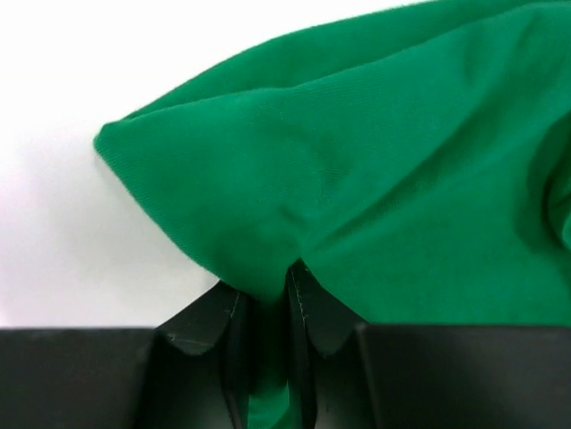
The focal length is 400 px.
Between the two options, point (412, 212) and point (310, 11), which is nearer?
point (310, 11)

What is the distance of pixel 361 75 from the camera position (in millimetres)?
125

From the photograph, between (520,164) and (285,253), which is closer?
(285,253)

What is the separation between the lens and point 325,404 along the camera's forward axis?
5.5 cm

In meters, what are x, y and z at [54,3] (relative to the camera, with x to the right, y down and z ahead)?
(-0.063, -0.057, 0.103)

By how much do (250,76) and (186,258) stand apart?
70mm

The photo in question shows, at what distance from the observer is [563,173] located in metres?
0.154

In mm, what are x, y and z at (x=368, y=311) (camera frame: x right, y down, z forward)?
(31, 36, 149)

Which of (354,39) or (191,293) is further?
(191,293)

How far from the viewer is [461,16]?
0.135 m

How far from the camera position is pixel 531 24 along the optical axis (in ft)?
0.432

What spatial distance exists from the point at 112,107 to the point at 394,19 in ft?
0.309

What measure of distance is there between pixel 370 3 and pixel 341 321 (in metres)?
0.102

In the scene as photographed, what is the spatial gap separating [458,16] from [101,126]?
122 mm

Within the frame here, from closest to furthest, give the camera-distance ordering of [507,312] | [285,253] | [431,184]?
[285,253] → [431,184] → [507,312]

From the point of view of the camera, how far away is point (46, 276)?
13.5cm

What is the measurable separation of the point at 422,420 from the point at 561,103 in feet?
0.495

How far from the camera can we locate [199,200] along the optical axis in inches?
4.37

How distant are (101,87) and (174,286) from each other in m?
0.076

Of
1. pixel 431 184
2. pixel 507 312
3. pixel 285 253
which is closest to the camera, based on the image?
pixel 285 253

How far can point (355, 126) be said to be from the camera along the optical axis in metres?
0.127

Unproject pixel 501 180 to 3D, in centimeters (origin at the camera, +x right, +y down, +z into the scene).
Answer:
(8.1, -1.3, 15.2)

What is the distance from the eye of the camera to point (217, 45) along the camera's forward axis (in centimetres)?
12.0
